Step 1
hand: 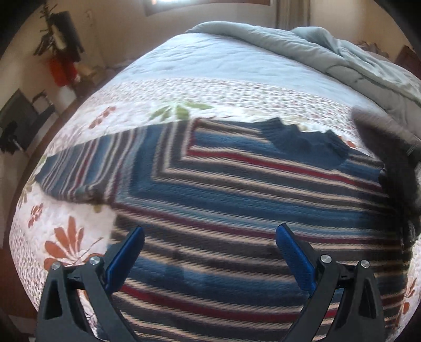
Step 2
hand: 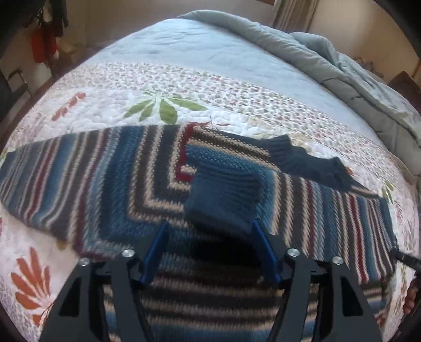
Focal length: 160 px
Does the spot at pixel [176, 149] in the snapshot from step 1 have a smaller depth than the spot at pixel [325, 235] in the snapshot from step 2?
no
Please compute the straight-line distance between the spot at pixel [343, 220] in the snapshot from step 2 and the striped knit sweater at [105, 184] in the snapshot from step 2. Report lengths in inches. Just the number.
11.9
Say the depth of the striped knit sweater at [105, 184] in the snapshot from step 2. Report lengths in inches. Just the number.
5.5
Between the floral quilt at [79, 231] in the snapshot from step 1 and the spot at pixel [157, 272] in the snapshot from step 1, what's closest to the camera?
spot at pixel [157, 272] in the snapshot from step 1
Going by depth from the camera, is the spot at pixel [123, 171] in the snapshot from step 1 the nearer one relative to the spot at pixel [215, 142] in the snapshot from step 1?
yes
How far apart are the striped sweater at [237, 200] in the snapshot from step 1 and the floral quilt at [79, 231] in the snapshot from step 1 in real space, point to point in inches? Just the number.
9.5
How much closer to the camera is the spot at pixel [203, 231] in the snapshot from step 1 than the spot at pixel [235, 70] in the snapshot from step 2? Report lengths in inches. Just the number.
8.6
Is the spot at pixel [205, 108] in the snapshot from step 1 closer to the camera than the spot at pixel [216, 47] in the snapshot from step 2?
yes
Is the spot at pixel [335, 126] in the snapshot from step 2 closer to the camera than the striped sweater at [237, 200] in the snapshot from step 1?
no
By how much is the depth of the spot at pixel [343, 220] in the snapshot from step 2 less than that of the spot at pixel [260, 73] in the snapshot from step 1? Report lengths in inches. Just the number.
11.1
